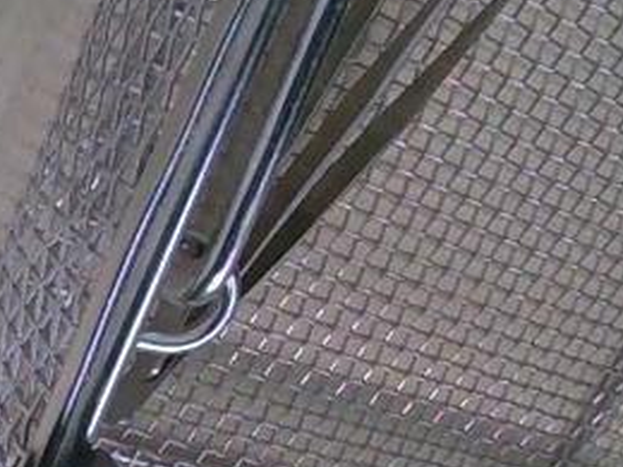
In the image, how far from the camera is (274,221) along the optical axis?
21.3 centimetres

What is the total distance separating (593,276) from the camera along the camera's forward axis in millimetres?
265

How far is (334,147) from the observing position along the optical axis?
0.701 ft

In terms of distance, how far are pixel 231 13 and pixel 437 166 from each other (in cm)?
11.6

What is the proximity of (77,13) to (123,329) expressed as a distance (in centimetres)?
8.0

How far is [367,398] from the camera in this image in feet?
0.801

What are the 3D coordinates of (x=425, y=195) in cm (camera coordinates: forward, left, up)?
(23.2, -2.2, 0.8)

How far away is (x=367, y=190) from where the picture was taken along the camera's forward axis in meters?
0.224

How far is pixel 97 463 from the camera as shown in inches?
5.12

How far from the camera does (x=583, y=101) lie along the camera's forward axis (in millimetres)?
245

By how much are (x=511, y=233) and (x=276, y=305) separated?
0.192ft

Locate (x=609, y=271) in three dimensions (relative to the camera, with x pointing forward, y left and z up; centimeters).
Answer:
(26.7, -6.7, -1.0)

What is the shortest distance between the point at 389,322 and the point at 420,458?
0.134 feet

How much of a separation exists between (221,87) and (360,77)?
95 millimetres

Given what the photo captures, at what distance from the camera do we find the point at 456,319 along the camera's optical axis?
9.81 inches

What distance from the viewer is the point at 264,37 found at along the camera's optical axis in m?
0.121

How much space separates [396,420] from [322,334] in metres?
0.034

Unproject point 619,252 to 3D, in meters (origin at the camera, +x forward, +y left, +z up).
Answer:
(0.267, -0.069, -0.006)
